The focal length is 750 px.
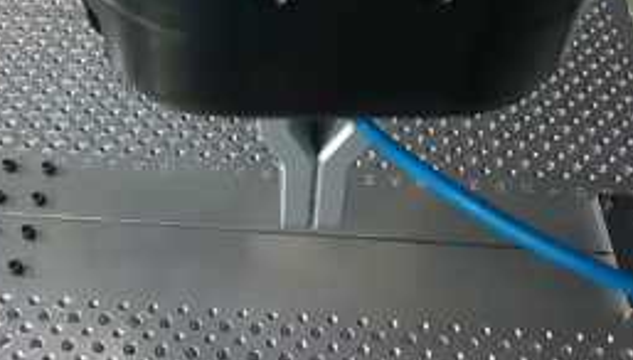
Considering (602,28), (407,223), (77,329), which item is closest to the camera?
(77,329)

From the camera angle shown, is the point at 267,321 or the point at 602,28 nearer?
the point at 267,321

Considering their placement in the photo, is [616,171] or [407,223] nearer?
[407,223]

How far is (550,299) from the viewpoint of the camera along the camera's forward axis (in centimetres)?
52.5

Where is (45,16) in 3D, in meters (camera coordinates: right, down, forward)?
(-0.251, -0.152, 0.678)

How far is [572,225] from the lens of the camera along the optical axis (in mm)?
568

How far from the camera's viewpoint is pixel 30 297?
49.0cm

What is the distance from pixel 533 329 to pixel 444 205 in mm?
111

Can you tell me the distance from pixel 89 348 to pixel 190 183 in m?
0.149

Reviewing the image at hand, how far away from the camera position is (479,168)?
59.7 cm

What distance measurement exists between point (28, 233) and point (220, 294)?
14.6 centimetres

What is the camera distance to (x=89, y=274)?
0.505m

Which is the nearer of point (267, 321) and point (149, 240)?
point (267, 321)

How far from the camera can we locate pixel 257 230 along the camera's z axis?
54.2 cm

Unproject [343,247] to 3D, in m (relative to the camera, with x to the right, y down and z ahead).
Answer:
(0.019, 0.048, 0.538)

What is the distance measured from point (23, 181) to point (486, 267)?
1.136ft

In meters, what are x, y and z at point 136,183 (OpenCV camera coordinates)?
(-0.136, 0.003, 0.560)

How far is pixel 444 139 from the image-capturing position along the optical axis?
2.018ft

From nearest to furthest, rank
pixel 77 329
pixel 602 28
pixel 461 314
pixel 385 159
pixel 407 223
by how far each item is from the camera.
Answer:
pixel 77 329 < pixel 461 314 < pixel 407 223 < pixel 385 159 < pixel 602 28

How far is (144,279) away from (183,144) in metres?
0.128

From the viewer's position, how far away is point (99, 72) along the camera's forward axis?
635 mm

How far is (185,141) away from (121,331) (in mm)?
172

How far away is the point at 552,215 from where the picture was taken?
1.878 feet
